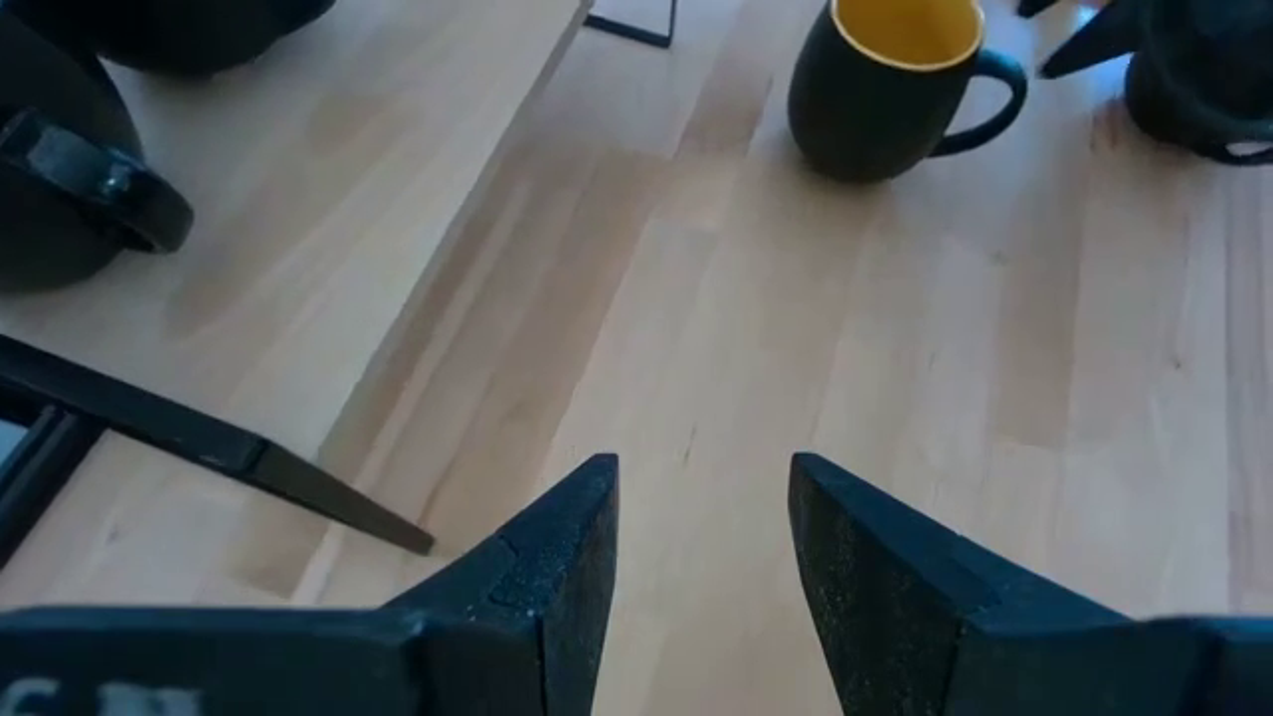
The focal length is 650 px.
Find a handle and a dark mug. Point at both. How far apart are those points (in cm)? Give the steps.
Handle: at (126, 197), depth ≈ 19.3 cm
Dark mug: at (846, 112), depth ≈ 37.7 cm
Gap in the image plane ≈ 29.3 cm
Depth gap = 37.7 - 19.3 = 18.4 cm
Distance = sqrt(gap in the image plane^2 + depth gap^2) = sqrt(29.3^2 + 18.4^2) = 34.6 cm
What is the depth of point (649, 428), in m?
0.37
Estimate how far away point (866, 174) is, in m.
0.41
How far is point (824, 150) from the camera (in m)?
0.41
